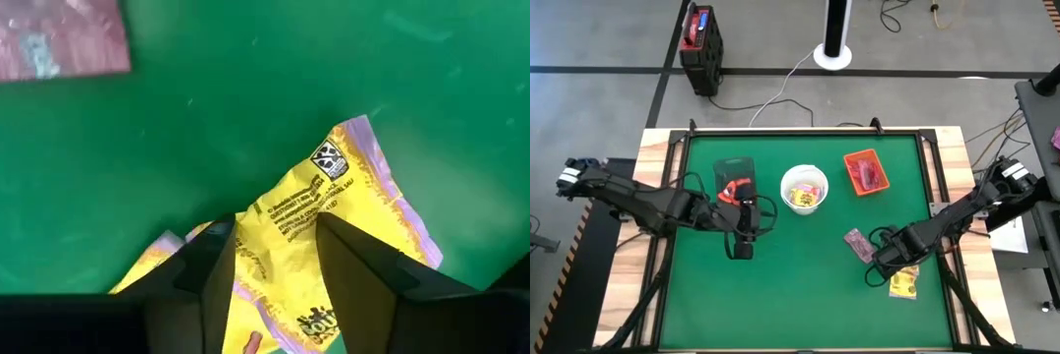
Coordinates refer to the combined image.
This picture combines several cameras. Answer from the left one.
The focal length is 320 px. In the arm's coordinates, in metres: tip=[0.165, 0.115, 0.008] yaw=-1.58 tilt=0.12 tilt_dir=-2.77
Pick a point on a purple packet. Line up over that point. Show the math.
Purple packet: pixel (34, 40)
Where the gripper would land: (283, 218)
Error right in the image ≈ -0.077 m
Error up in the image ≈ 0.058 m
Image right, in the arm's axes = (cos(yaw), sin(yaw)) = (cos(-1.58), sin(-1.58)) = (-0.009, -1.000)
Image up, in the arm's axes = (-sin(yaw), cos(yaw)) = (1.000, -0.009)
Move = error right × image right + error up × image up = -0.077 × (-0.009, -1.000) + 0.058 × (1.000, -0.009) = (0.059, 0.076) m
Target = tip + move = (0.165, 0.115) + (0.059, 0.076) = (0.224, 0.191) m
Distance to move = √(0.059² + 0.076²) = 0.096 m
Lined up before moving (within 0.02 m)? 0.096 ≥ 0.02, so no
